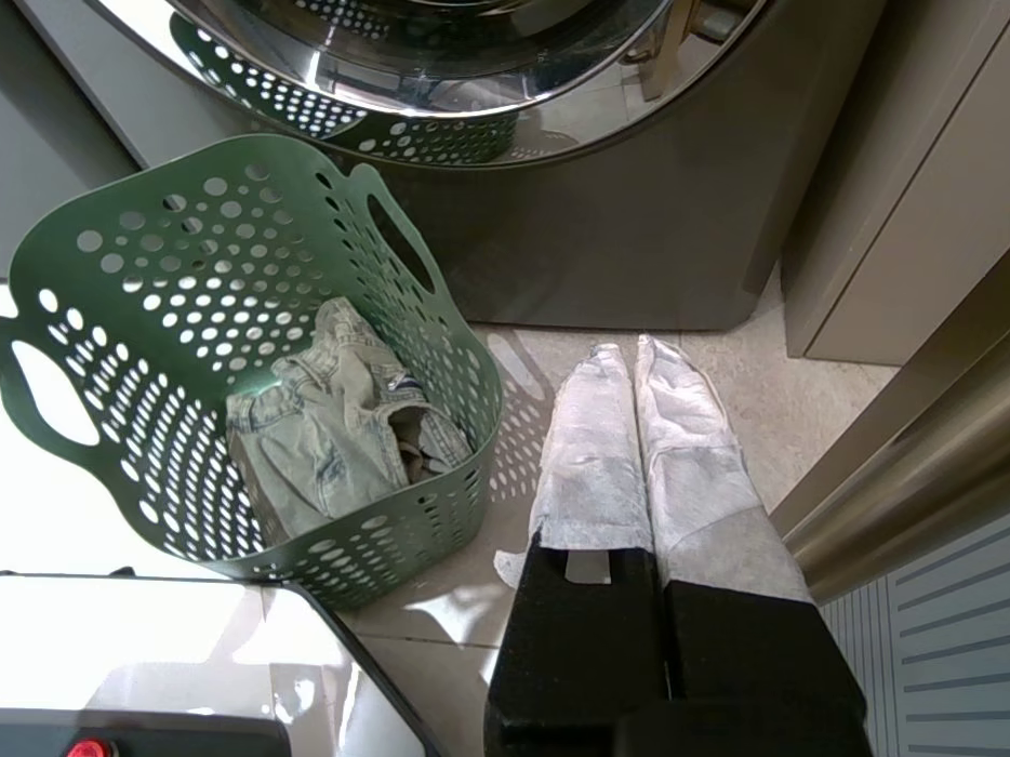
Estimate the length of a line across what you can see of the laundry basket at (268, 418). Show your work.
Real size ≈ 42.9 cm
Opposite edges: (129, 178), (372, 597)
Size in pixels = √((372 − 129)² + (597 − 178)²) = 484 px
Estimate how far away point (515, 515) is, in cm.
78.9
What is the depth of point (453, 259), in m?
0.752
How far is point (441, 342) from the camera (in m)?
0.653
